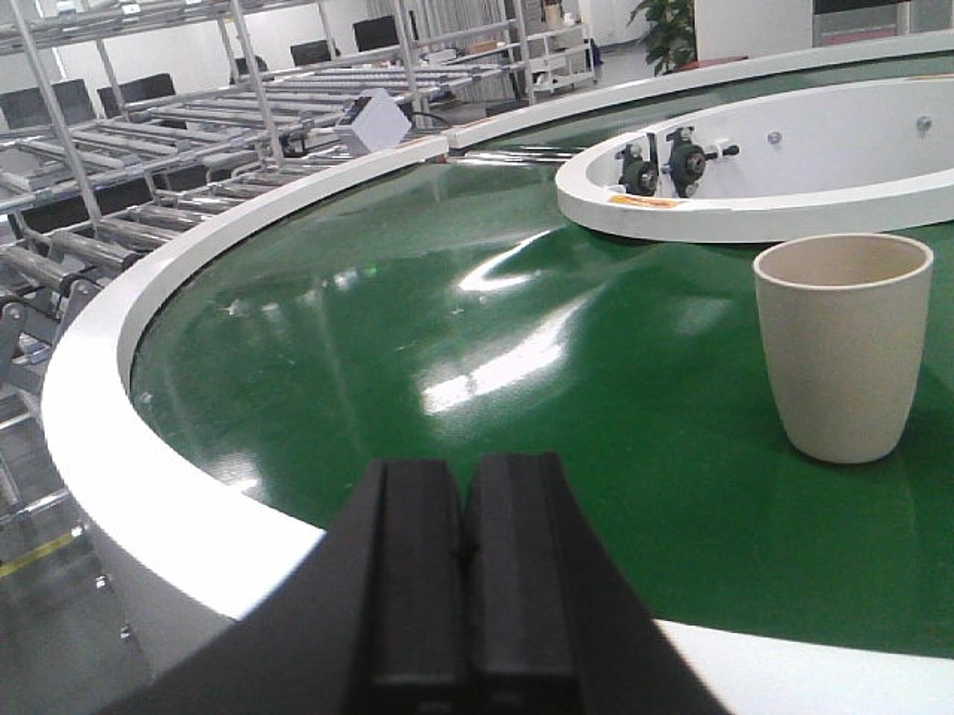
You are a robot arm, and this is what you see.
- distance camera the cream cup
I need it in cm. Roughly is fine.
- 34 centimetres
- In the real world, how long is the cream cup, in cm? Roughly is fine.
- 12 centimetres
